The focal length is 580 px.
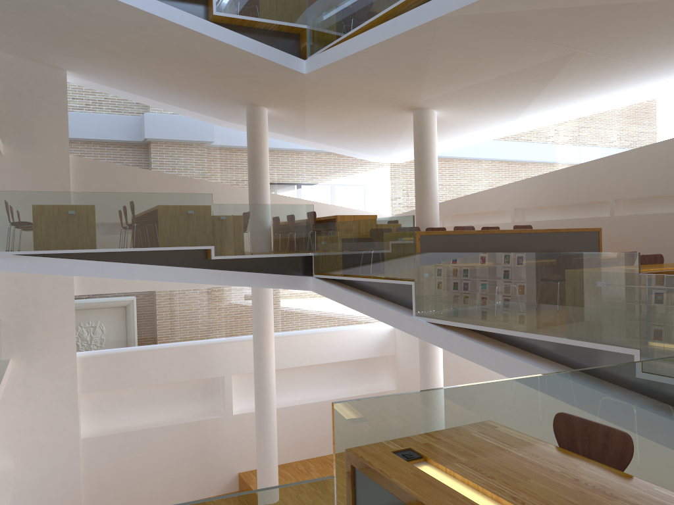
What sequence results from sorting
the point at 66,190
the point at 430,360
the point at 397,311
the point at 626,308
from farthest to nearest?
the point at 66,190, the point at 430,360, the point at 397,311, the point at 626,308

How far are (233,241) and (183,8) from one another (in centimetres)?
353

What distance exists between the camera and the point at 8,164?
1119cm

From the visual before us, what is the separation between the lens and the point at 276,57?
29.4 ft

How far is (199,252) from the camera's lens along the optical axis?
8715 millimetres

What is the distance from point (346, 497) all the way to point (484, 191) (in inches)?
398

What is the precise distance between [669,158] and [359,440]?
7.65 metres

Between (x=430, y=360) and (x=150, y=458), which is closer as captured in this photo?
(x=430, y=360)

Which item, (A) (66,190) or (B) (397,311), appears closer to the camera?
(B) (397,311)

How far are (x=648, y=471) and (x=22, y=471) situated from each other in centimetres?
1166

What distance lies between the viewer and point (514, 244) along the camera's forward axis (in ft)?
25.3

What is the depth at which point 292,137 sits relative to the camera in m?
14.1

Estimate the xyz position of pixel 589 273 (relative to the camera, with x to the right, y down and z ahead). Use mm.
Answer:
(2145, 176, 4959)

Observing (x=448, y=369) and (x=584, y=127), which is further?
(x=448, y=369)

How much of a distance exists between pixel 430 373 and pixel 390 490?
28.5 ft

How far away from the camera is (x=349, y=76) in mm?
9048

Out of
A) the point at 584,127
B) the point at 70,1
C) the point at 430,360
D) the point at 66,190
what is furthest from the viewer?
the point at 66,190

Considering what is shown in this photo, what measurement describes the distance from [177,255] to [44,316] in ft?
15.1

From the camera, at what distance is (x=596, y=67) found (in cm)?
778

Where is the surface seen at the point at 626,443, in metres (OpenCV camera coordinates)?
(1.11, 0.73, 2.23)

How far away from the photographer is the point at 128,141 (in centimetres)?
1247

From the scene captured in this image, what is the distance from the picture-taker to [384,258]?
755 cm

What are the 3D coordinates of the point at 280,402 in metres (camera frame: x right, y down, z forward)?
(-1.38, 3.65, 14.17)
